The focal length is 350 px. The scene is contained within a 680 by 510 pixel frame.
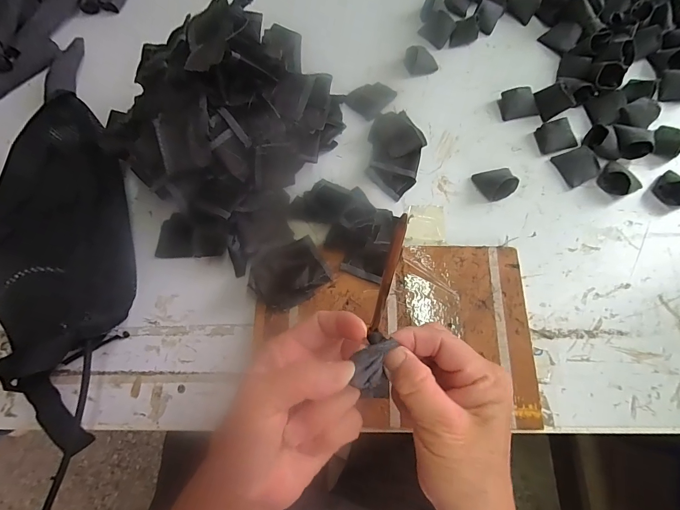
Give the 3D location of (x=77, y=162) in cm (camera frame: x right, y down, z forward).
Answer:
(-27.8, -9.8, 37.7)

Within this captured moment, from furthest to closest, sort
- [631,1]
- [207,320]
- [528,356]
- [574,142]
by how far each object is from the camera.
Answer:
1. [631,1]
2. [574,142]
3. [207,320]
4. [528,356]

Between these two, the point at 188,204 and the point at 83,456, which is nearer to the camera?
the point at 188,204

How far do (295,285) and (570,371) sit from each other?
284mm

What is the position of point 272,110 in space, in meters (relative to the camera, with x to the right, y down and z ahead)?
(-0.069, -0.148, 0.364)

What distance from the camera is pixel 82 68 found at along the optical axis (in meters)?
0.50

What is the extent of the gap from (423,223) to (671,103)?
37.1 cm

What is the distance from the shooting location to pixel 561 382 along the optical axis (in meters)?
0.35

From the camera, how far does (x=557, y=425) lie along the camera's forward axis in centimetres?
33.1

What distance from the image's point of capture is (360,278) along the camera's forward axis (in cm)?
37.1

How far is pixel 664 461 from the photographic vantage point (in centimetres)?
78.9

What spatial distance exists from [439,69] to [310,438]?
479 mm

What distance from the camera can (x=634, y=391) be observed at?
341 millimetres

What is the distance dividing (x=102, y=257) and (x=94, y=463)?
1.04m

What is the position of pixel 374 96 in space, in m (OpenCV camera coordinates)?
(0.045, -0.207, 0.466)

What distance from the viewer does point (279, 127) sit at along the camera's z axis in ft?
1.21

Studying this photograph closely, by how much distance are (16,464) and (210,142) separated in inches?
51.39

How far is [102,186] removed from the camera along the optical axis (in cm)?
37.9

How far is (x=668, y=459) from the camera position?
783 millimetres

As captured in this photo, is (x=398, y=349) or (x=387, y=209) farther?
(x=387, y=209)

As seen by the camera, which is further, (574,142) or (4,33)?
(4,33)

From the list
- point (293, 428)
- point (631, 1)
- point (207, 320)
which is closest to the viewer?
point (293, 428)

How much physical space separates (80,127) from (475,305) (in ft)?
1.51
